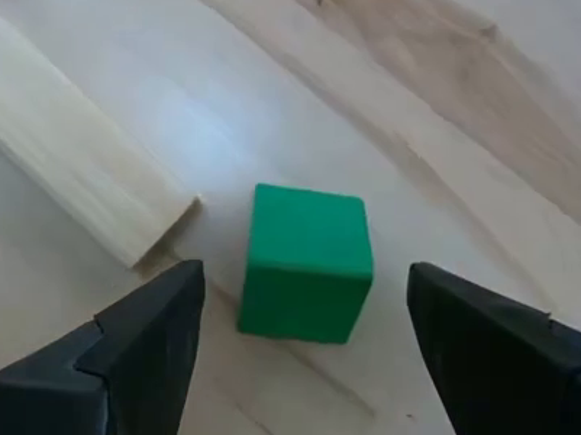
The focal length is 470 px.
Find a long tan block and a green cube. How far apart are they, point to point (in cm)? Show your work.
Long tan block: pixel (55, 154), depth ≈ 12.2 cm
Green cube: pixel (304, 263), depth ≈ 11.0 cm
Offset across the image ≈ 6.9 cm
Depth offset = 12.2 − 11.0 = 1.2 cm
Distance = √(offset across the image² + depth offset²) = √(6.9² + 1.2²) = 7.0 cm
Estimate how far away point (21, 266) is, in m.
0.13
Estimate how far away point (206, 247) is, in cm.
13.2
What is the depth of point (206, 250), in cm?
13.2
